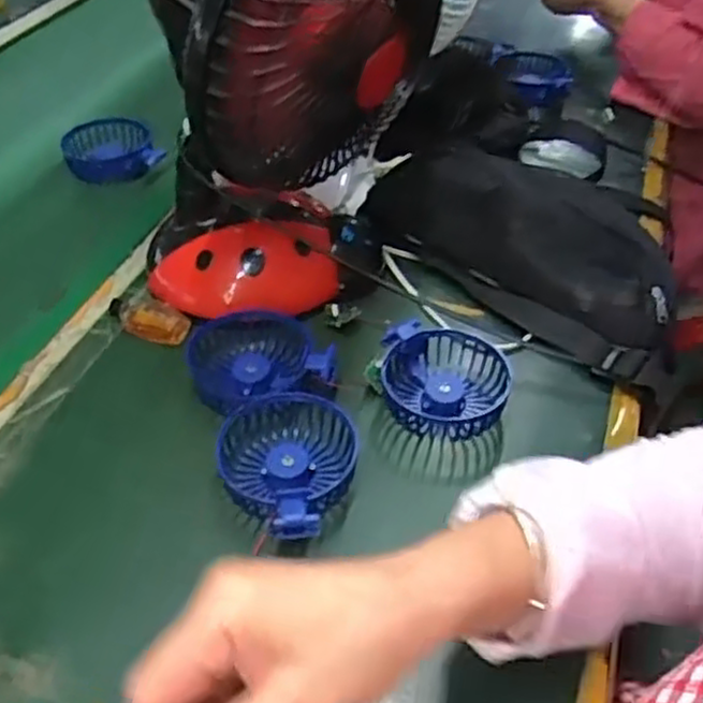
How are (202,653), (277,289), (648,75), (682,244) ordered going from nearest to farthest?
(202,653) → (277,289) → (648,75) → (682,244)

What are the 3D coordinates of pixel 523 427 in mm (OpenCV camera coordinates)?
(119, 53, 548)

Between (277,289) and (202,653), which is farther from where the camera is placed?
(277,289)

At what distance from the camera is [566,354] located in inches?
22.70

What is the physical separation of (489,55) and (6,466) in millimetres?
604

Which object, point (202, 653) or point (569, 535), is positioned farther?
point (569, 535)

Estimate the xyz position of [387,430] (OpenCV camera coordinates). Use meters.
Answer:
(0.025, 0.055, 0.545)

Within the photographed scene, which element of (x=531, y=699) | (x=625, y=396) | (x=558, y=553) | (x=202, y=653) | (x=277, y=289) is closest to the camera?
(x=202, y=653)

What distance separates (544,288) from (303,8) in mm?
285

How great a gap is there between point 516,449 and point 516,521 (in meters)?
0.181

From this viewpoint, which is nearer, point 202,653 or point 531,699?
point 202,653

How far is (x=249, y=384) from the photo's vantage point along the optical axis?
55.8 centimetres

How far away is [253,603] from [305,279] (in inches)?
15.16

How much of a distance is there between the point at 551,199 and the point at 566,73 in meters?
0.253

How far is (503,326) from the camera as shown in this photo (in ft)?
2.001

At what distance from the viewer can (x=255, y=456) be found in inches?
20.49

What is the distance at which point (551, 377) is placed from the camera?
57.7 centimetres

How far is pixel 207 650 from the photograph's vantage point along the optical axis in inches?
11.00

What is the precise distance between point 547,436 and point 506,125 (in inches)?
14.43

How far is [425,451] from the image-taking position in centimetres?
53.3

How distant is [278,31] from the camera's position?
42.9 centimetres

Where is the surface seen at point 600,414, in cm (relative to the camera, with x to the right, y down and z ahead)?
(17.7, 4.5, 56.2)

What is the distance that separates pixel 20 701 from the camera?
1.392 ft
